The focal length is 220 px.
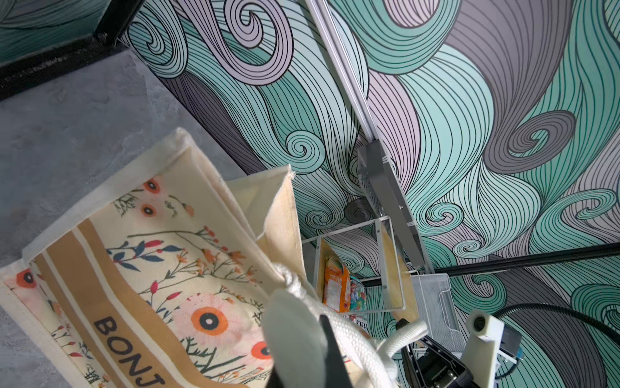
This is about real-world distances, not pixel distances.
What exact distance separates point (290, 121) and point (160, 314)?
0.52 metres

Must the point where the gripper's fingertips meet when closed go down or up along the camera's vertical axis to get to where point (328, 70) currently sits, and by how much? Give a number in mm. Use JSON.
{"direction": "up", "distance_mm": 321}

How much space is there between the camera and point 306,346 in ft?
0.24

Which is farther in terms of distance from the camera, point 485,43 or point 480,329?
point 485,43

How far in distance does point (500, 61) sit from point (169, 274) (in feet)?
2.07

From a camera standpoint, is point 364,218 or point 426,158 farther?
point 364,218

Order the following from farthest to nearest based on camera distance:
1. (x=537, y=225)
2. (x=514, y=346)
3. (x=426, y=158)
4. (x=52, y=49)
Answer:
(x=537, y=225), (x=426, y=158), (x=52, y=49), (x=514, y=346)

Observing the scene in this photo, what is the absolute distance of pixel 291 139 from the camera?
0.62 metres

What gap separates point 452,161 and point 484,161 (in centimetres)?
7.7

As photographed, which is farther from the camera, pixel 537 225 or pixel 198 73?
pixel 537 225

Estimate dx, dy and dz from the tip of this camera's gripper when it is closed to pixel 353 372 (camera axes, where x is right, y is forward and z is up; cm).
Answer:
(3.9, 7.9, -7.8)

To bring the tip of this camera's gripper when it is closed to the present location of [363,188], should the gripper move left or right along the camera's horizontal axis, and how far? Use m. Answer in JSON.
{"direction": "right", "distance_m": 0.135}

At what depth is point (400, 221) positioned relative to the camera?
1.818ft

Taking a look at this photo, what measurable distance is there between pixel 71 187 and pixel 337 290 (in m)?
0.56

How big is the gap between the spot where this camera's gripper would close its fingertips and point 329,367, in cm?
3.0

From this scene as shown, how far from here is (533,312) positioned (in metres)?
0.74

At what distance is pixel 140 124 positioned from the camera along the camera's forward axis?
1.471 ft

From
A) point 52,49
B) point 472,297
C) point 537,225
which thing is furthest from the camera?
point 472,297

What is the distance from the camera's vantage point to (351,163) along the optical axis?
653 millimetres

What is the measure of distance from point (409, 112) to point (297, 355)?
1.889ft

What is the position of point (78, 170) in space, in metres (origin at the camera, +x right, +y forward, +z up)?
(-0.362, 0.346, 0.044)

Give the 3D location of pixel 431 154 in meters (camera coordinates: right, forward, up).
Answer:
(0.344, 0.592, 0.116)

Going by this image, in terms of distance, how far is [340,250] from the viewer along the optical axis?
3.212 feet

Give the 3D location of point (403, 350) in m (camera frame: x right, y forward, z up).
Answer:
(0.132, 0.291, -0.189)

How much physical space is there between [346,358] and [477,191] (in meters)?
0.70

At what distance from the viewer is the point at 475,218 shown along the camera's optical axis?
2.383 feet

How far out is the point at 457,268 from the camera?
0.92 meters
